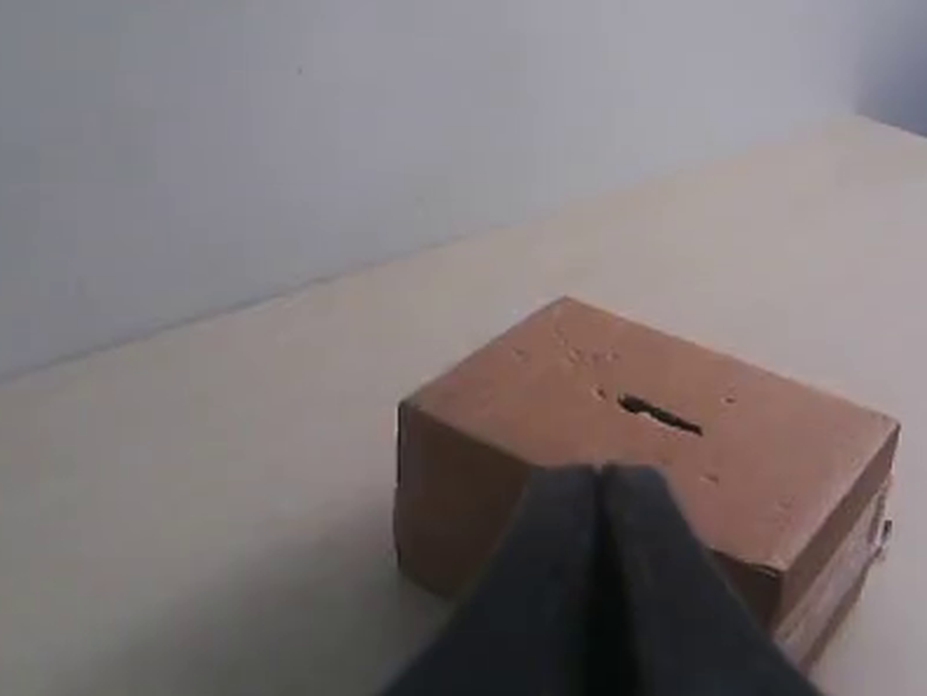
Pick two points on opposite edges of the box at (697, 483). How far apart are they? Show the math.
Real size ~ 23.1 cm
Opposite edges: (398, 426), (883, 519)
Size in the image = sqrt((883 - 398)**2 + (519 - 426)**2) = 494 px
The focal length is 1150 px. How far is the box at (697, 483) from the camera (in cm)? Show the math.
Depth = focal length * real size / size in the image = 1150 * 23.1 / 494 = 53.8 cm
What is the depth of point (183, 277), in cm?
76.3
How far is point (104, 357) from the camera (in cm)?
74.1
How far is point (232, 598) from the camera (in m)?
0.56
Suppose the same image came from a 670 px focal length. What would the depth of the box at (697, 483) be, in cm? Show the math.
Depth = focal length * real size / size in the image = 670 * 23.1 / 494 = 31.3 cm
